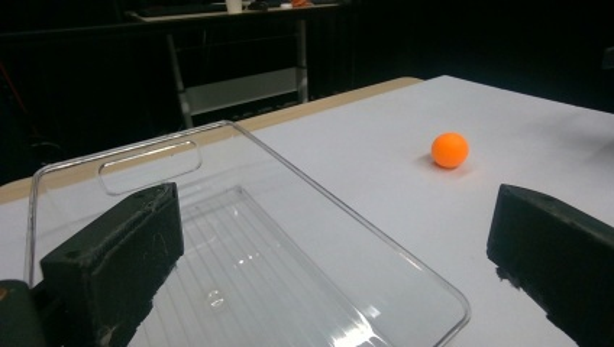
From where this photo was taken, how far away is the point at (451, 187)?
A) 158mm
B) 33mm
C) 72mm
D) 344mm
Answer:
D
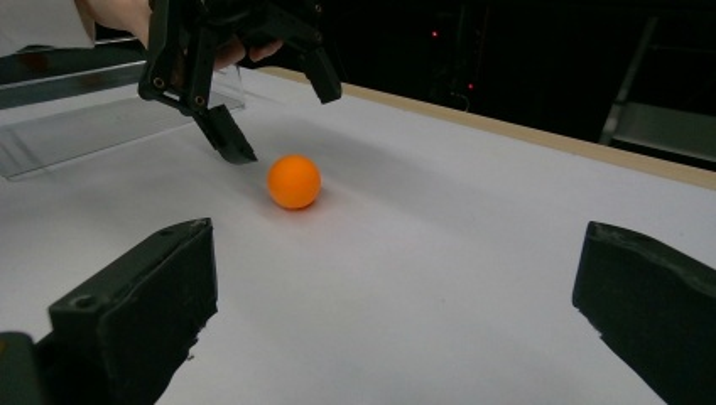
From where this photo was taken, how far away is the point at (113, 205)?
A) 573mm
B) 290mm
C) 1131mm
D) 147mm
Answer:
B
